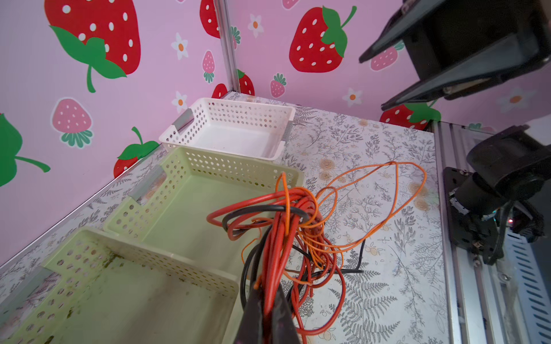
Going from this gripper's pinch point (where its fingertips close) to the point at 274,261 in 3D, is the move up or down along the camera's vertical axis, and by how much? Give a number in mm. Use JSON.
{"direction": "up", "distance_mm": 17}

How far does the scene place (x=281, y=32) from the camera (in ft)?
2.061

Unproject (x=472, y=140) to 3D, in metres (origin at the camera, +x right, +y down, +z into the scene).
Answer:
(0.553, -0.101, 0.518)

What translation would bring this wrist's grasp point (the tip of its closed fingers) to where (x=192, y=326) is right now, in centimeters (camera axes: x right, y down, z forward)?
(-11.0, 15.3, 19.4)

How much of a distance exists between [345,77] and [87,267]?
0.775m

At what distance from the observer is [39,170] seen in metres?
0.391

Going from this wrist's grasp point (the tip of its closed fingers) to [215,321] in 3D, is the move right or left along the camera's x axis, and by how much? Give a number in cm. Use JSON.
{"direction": "left", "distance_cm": 7.8}

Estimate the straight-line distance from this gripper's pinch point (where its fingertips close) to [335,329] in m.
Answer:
0.259

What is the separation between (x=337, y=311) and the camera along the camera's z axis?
263mm

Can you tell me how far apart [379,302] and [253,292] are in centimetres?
31.1

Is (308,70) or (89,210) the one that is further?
(308,70)

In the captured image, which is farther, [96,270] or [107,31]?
[107,31]

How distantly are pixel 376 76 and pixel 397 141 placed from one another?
20.2cm

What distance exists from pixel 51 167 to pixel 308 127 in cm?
62.8

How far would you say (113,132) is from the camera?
19.29 inches

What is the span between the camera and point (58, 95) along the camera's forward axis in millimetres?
388

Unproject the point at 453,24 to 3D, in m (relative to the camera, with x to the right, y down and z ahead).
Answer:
(0.146, -0.114, 0.151)

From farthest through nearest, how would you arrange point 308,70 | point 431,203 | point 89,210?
1. point 308,70
2. point 89,210
3. point 431,203

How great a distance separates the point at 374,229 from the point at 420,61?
0.283m

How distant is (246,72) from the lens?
0.783 m

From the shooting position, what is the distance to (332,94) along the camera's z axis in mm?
679

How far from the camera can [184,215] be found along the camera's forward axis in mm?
412

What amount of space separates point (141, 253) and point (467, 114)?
2.792 feet

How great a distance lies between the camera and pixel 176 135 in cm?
50.2

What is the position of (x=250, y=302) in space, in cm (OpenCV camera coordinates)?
(-0.7, 4.5, 7.6)

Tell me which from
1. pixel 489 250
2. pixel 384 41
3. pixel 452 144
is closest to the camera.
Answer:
pixel 384 41
